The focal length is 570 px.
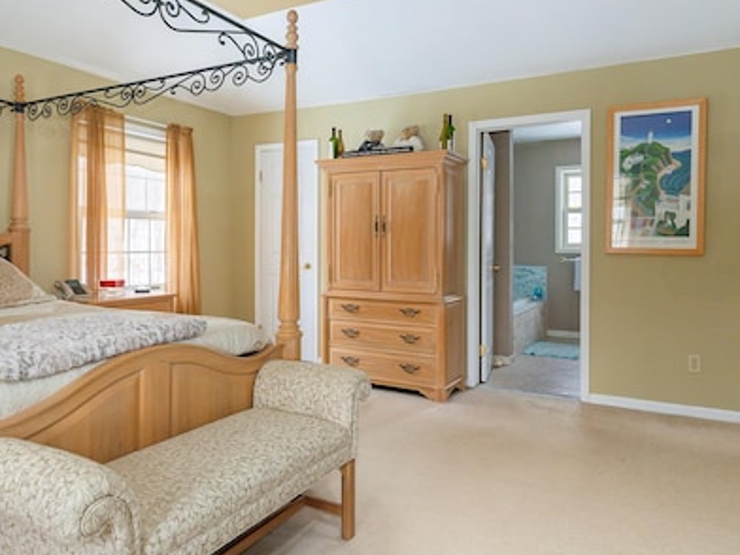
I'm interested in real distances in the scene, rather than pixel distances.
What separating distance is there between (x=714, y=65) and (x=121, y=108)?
4279 millimetres

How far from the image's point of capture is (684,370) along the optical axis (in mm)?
4222

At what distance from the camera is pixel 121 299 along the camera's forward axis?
3.72 meters

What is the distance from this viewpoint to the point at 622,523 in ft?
8.65

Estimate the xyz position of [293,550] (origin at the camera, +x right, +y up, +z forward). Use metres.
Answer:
(-0.31, -1.06, 2.25)

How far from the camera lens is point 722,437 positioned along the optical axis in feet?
12.5

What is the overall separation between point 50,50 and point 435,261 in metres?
3.16

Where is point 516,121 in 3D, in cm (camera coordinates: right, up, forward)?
(112, 123, 455)

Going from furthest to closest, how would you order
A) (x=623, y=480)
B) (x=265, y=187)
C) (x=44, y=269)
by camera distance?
(x=265, y=187)
(x=44, y=269)
(x=623, y=480)

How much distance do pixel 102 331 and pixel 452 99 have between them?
143 inches

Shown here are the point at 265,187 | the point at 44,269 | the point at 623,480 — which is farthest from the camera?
the point at 265,187

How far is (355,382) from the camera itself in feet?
7.81

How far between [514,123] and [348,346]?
2.20 m

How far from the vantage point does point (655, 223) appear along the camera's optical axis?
422 cm

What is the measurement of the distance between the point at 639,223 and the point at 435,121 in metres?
1.70

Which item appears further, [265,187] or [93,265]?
[265,187]

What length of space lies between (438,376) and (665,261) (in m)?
1.75

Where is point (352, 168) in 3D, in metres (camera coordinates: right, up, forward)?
(-0.16, 0.89, 4.56)

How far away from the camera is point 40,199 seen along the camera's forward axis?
3.72 metres

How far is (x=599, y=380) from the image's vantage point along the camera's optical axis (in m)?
4.45

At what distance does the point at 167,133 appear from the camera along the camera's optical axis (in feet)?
15.3

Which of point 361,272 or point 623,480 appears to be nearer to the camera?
point 623,480
